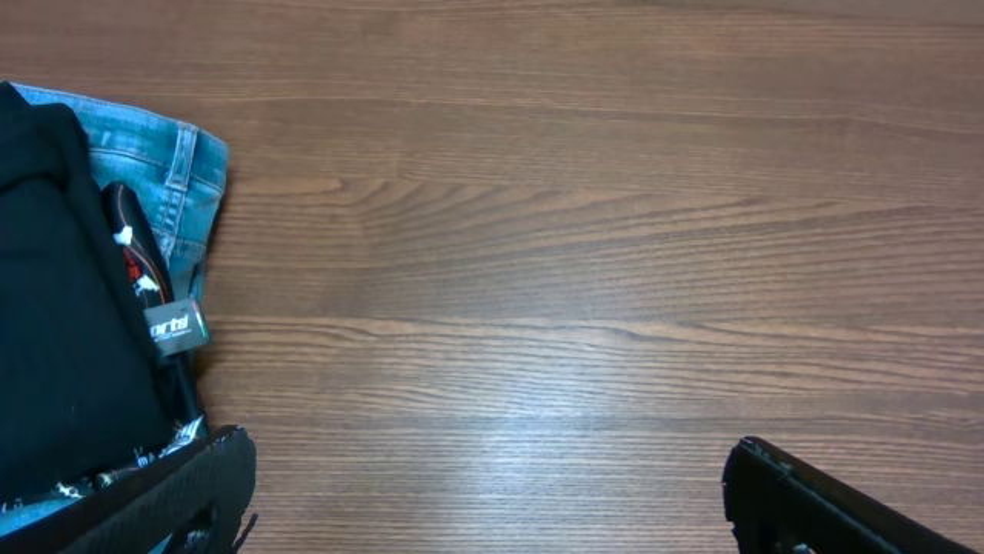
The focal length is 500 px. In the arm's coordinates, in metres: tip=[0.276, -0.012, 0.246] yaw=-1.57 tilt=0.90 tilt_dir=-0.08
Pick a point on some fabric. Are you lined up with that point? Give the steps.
Fabric: at (151, 153)
Going straight down, the gripper lands at: (452, 495)
Gap right in the picture ≈ -0.212 m
Gap up in the picture ≈ 0.205 m
Picture right, in the arm's axes = (cos(yaw), sin(yaw)) = (cos(-1.57), sin(-1.57)) = (0.001, -1.000)
Picture up, in the arm's axes = (-sin(yaw), cos(yaw)) = (1.000, 0.001)
Move = gap right · picture right + gap up · picture up = -0.212 · (0.001, -1.000) + 0.205 · (1.000, 0.001) = (0.205, 0.212) m
New position = tip + move = (0.276, -0.012) + (0.205, 0.212) = (0.481, 0.200) m
Distance to move = √(0.205² + 0.212²) = 0.295 m
Lined up (within 0.02 m)? 0.295 ≥ 0.02, so no
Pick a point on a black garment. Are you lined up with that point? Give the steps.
Black garment: at (80, 407)
Going straight down, the gripper lands at: (452, 495)
Gap right in the picture ≈ -0.179 m
Gap up in the picture ≈ 0.033 m
Picture right, in the arm's axes = (cos(yaw), sin(yaw)) = (cos(-1.57), sin(-1.57)) = (0.001, -1.000)
Picture up, in the arm's axes = (-sin(yaw), cos(yaw)) = (1.000, 0.001)
Move = gap right · picture right + gap up · picture up = -0.179 · (0.001, -1.000) + 0.033 · (1.000, 0.001) = (0.033, 0.179) m
New position = tip + move = (0.276, -0.012) + (0.033, 0.179) = (0.309, 0.167) m
Distance to move = √(0.033² + 0.179²) = 0.182 m
Lined up (within 0.02 m)? 0.182 ≥ 0.02, so no
